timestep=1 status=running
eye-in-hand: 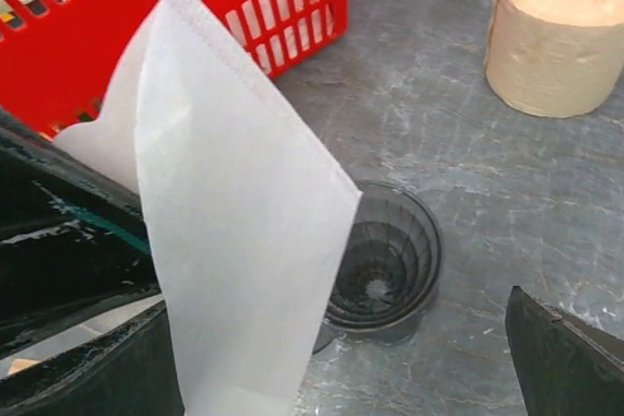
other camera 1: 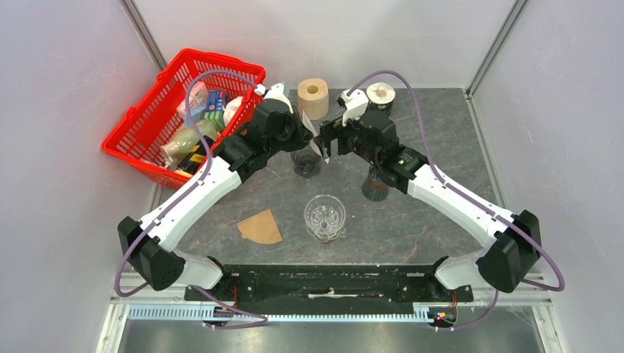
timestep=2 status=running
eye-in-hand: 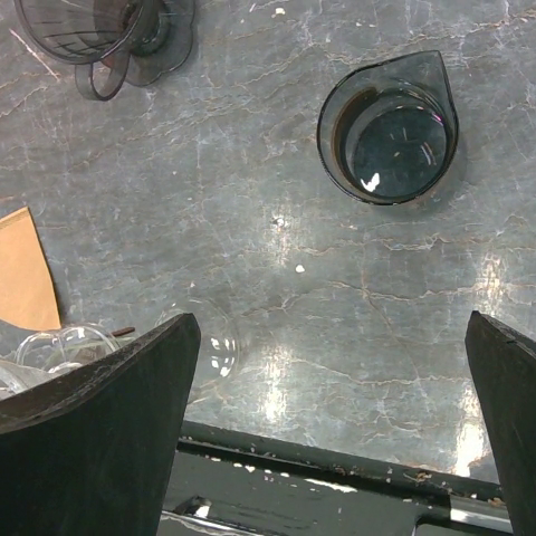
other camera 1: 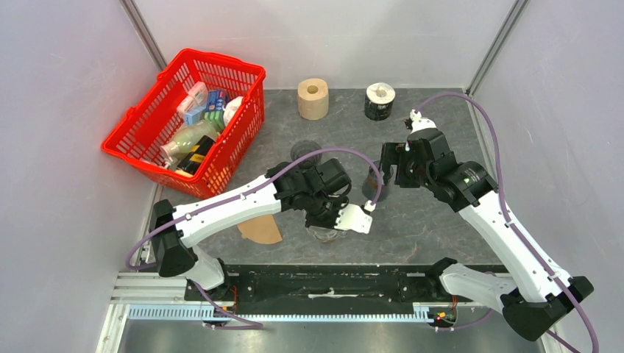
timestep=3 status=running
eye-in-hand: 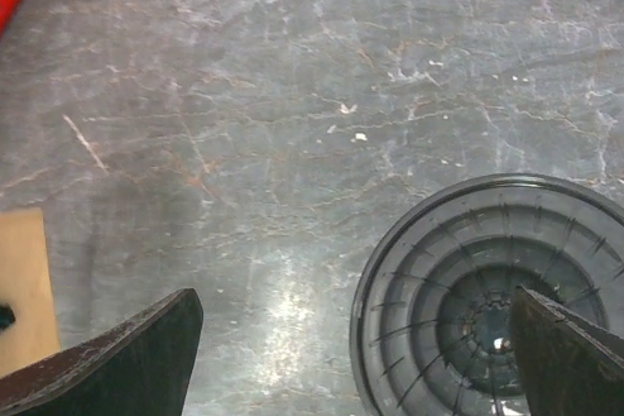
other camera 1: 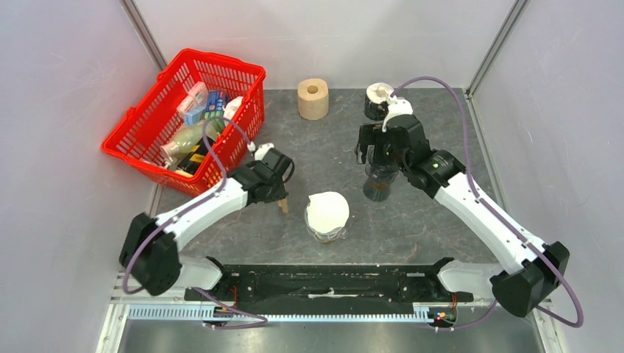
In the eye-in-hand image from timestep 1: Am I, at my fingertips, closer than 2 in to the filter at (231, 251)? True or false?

True.

